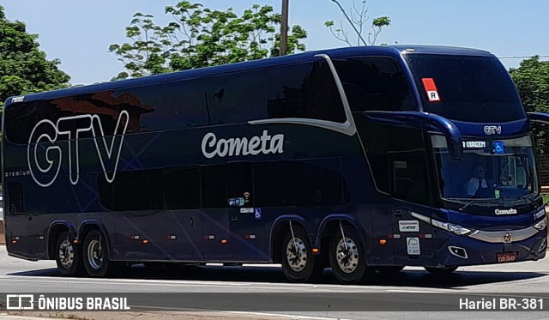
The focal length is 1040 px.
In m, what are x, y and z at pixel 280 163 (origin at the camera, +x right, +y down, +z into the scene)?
(0.10, 0.06, 19.12)

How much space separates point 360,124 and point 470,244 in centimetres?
278

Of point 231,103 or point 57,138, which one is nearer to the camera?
point 231,103

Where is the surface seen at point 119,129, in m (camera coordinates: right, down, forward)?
(-3.35, -0.65, 22.50)

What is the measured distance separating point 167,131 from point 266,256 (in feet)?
12.0

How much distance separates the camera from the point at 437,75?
17.2 metres

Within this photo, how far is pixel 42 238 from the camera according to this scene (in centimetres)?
2434

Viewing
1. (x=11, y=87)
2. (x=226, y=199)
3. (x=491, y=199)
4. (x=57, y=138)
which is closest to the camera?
(x=491, y=199)

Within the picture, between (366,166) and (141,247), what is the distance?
21.4ft

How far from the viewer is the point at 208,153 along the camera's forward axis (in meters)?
20.4

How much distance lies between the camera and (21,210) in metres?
25.0

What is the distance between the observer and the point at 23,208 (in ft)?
81.7

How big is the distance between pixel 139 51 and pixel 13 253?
84.7ft

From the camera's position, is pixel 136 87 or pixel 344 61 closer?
pixel 344 61

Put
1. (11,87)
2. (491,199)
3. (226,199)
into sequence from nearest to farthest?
(491,199)
(226,199)
(11,87)

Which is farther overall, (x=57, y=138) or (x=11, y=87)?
(x=11, y=87)

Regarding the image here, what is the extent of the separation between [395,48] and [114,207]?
8.15m

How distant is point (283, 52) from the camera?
1058 inches

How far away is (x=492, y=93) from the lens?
1761cm

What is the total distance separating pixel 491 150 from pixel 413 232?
1.91 metres

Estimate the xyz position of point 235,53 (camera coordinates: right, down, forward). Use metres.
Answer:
(-1.69, -4.62, 45.19)

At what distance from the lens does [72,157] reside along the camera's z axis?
23625mm

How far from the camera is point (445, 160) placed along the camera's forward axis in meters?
16.8
